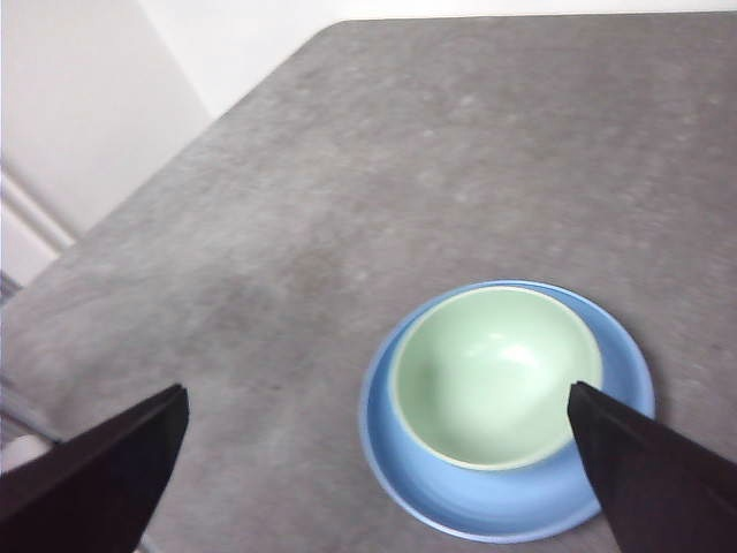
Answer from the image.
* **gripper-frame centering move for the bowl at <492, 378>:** 8.7 centimetres right and 14.6 centimetres down
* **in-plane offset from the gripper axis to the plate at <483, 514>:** 6.8 centimetres right and 19.5 centimetres down
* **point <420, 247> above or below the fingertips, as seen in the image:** above
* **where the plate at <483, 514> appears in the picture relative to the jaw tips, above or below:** below
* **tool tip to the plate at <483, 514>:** 25.8 centimetres
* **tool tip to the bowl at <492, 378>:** 29.3 centimetres
